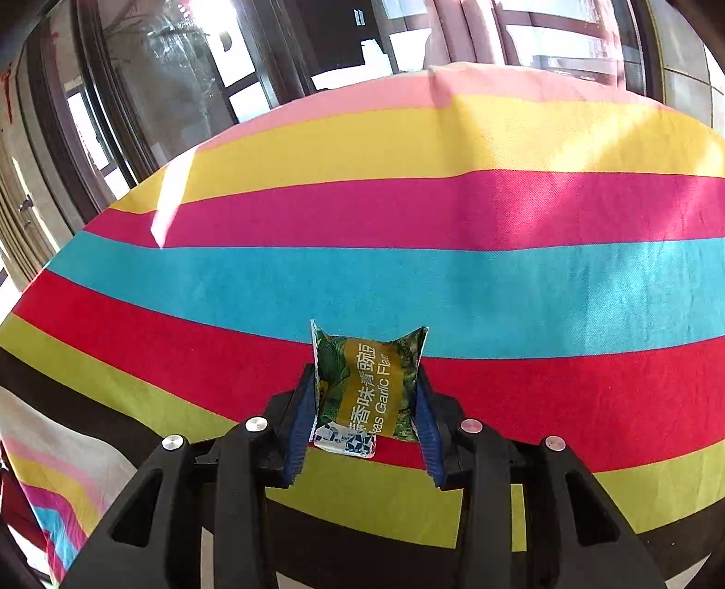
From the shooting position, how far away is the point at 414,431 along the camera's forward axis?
0.337 feet

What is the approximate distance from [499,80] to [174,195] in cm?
30.3

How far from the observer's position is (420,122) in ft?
0.495

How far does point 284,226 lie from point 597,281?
209 millimetres

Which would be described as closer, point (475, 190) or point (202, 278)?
point (475, 190)

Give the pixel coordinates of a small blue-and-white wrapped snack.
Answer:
(345, 441)

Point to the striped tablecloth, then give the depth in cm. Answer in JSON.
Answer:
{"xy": [500, 280], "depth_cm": 14.9}

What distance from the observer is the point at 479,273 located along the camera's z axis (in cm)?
15.4

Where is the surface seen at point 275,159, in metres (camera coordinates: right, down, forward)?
(-0.065, -0.101, 0.189)

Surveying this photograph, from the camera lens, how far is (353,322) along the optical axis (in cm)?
17.9

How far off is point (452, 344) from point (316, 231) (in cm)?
11.3

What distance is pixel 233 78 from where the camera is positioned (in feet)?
1.198

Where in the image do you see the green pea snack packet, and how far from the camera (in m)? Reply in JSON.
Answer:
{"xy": [366, 385], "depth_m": 0.108}

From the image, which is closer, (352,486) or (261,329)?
(352,486)

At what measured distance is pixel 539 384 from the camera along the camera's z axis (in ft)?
0.434

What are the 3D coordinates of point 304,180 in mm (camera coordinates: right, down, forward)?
(-41, -80, 185)

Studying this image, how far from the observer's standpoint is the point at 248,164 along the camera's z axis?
199 millimetres

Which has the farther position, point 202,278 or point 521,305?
point 202,278

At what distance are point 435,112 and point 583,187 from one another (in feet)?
0.329

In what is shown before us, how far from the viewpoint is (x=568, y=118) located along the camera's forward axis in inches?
4.55
